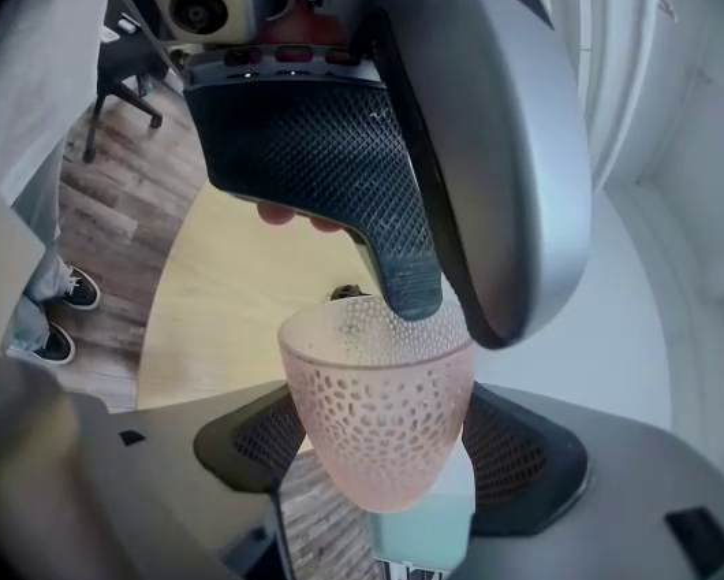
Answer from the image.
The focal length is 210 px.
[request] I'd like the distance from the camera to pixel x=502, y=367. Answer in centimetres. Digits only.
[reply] 115.8
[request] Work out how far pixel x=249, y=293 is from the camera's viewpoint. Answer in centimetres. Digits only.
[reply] 30.8
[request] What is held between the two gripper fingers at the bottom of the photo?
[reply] A translucent pink cup
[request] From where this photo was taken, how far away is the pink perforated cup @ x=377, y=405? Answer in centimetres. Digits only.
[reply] 4.7
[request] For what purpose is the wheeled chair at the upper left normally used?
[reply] Sitting at a desk
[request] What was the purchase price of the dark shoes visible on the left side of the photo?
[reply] The price of the shoes cannot be determined from the photo.
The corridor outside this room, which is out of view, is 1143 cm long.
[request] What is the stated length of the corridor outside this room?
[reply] 1143 cm
